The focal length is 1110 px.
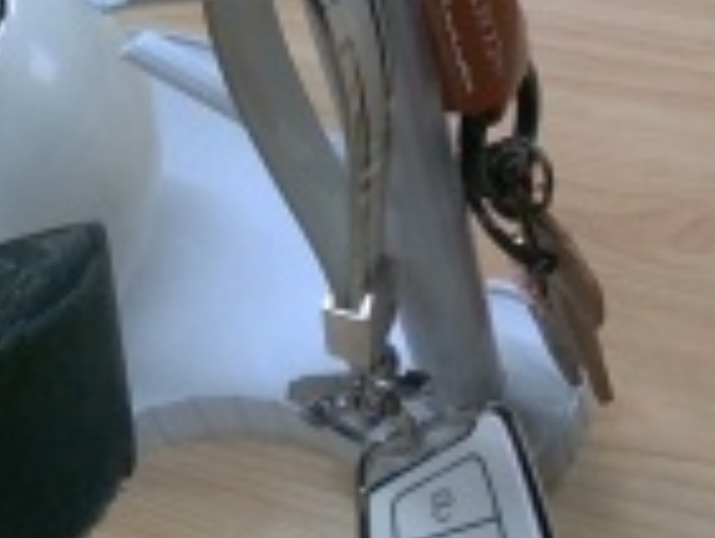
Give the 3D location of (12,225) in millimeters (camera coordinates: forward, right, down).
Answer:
(232, -65, -9)

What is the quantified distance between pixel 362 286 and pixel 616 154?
0.481 feet

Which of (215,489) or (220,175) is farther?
(220,175)

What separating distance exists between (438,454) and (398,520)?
0.049ft

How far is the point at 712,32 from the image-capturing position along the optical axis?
0.341 metres

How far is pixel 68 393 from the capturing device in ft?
0.278

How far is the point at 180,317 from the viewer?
0.963 feet

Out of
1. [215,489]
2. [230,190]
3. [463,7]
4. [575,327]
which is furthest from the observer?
[230,190]

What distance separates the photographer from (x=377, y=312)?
0.201 metres

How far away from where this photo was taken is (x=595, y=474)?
0.252 m

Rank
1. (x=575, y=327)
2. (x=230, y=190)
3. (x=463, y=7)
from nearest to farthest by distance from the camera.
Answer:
(x=463, y=7), (x=575, y=327), (x=230, y=190)

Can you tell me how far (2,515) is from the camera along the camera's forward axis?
0.254ft

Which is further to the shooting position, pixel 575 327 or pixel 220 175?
pixel 220 175

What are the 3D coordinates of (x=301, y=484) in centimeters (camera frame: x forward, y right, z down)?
(27.0, -1.1, 5.0)

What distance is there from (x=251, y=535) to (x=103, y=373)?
18.3cm

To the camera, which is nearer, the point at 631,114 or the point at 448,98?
the point at 448,98

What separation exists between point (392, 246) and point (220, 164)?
125 mm

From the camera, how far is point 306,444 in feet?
0.902

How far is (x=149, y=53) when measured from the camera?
0.692 feet

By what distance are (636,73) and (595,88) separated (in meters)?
0.014

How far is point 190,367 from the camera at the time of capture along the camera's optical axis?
0.926ft

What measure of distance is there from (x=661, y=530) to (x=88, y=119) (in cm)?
15.2

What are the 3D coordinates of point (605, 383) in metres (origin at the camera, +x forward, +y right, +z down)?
(0.219, 0.050, 0.023)
